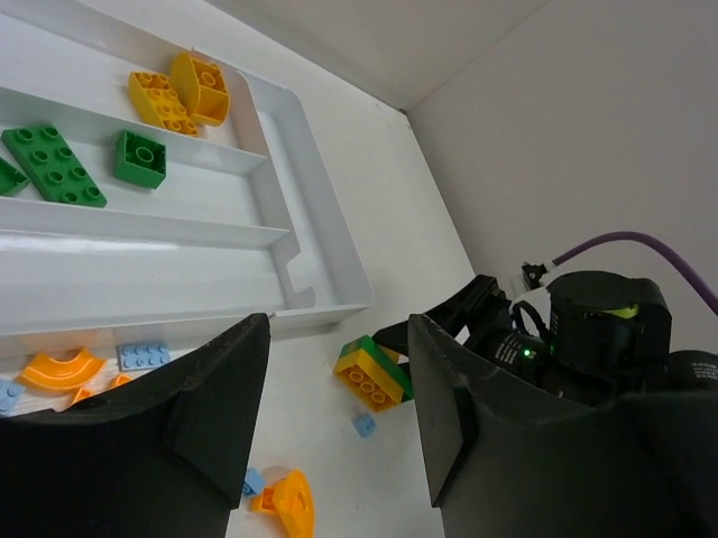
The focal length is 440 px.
Question: If a printed copy of the photo were rotated by 180 degrees twice, where would the yellow lego brick at pixel x=158, y=105 be, right or left?
Answer: left

Question: If you flipped this picture across its horizontal axis, on which side of the green brick at pixel x=38, y=148 would the yellow lego brick at pixel x=158, y=105 be: left or right?
Answer: right

